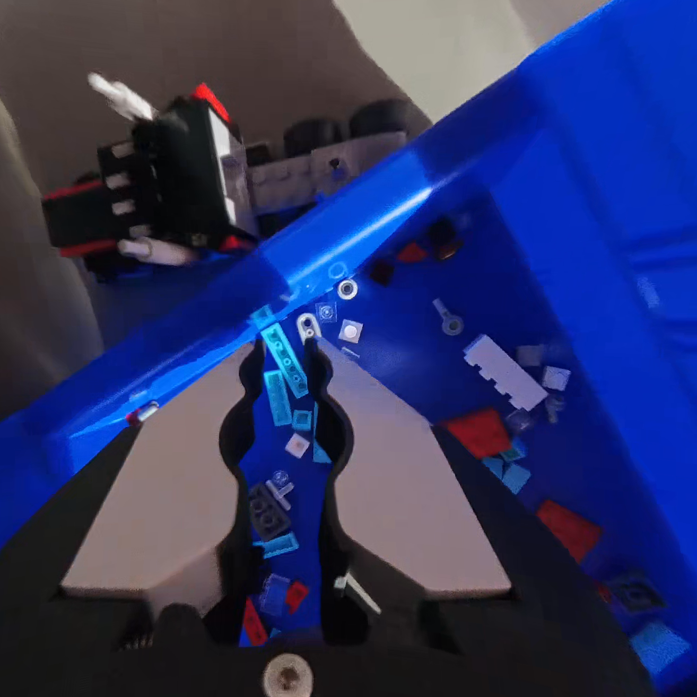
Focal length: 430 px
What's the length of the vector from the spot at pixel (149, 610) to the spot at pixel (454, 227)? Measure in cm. Straight line: 15.5 cm.
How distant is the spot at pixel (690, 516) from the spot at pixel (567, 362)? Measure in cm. Looks like 6.5 cm.
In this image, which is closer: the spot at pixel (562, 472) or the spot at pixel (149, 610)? The spot at pixel (149, 610) is closer to the camera.
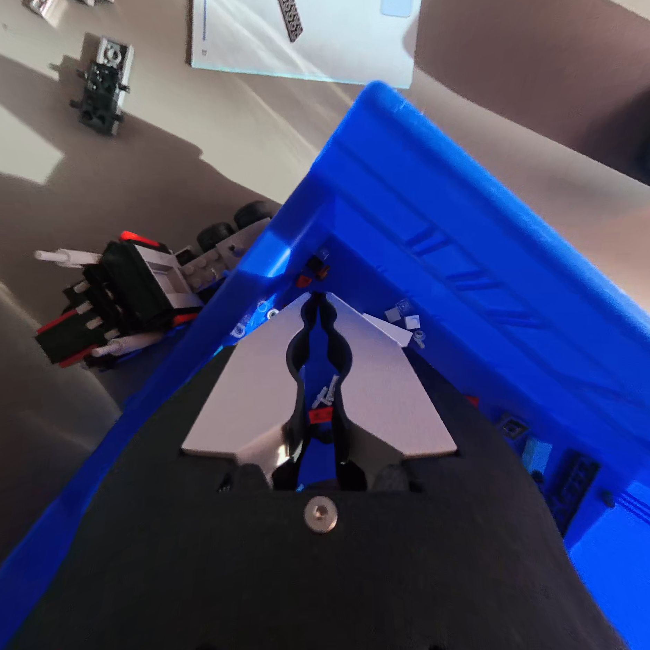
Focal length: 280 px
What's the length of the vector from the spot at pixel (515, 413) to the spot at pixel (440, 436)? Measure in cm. Straight line: 15.0 cm.
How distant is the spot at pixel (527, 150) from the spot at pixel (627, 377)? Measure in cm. Looks like 14.3 cm.
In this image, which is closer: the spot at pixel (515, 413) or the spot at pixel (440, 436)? The spot at pixel (440, 436) is closer to the camera.
